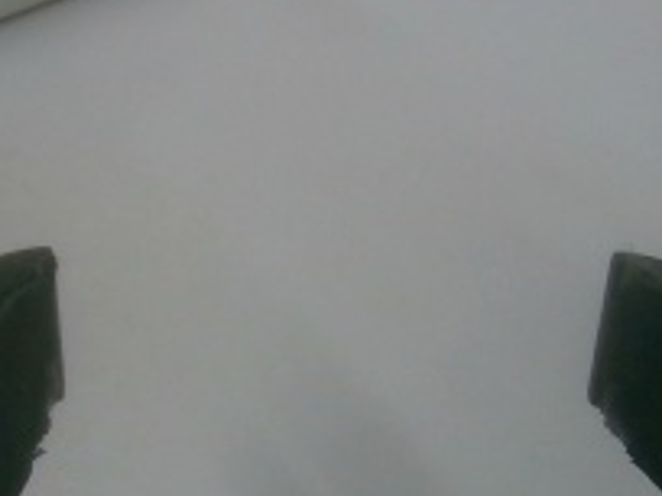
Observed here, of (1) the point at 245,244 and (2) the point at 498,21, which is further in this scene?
(2) the point at 498,21

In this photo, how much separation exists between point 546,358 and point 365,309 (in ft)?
0.18

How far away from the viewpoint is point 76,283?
0.23 meters

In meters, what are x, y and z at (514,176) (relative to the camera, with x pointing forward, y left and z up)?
(0.258, -0.064, 0.025)

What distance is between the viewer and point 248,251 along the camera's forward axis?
239mm

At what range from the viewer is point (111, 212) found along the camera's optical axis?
0.25 meters

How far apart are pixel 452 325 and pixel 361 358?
0.03 metres

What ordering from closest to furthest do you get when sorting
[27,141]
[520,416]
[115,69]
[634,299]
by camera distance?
[634,299], [520,416], [27,141], [115,69]

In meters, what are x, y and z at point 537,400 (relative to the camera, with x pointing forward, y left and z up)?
(0.202, -0.056, -0.042)

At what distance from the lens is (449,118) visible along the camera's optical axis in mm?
281

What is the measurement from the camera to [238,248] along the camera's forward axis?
9.45 inches

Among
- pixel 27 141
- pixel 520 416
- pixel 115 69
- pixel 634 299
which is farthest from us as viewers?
pixel 115 69

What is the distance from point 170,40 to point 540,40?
0.17m

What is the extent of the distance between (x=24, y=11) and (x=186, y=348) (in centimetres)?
22.8

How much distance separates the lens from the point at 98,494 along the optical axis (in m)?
0.18

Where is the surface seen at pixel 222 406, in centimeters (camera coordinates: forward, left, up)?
(20.1, 3.2, -4.6)

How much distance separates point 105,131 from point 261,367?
0.13m

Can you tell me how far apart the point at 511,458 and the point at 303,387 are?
0.06 metres

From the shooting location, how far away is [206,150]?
272mm

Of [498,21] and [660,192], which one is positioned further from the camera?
[498,21]

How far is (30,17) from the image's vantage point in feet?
1.12

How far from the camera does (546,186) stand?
0.833 feet

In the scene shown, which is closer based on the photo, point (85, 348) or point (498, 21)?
point (85, 348)
